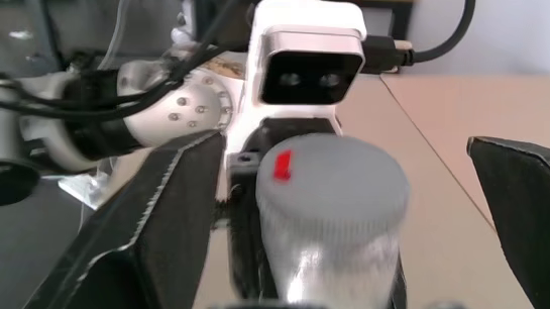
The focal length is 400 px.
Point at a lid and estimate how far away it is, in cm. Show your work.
Location: (333, 188)
Edge pixels: (257, 176), (406, 200)
Size in the image = sqrt((406 - 257)^2 + (200 - 176)^2) = 151 px
Physical size: about 4.4 cm
Depth = focal length * physical size / size in the image = 400 * 4.4 / 151 = 11.7 cm
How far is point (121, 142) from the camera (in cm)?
25.6
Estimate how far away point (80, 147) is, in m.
0.25
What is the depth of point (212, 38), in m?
0.17
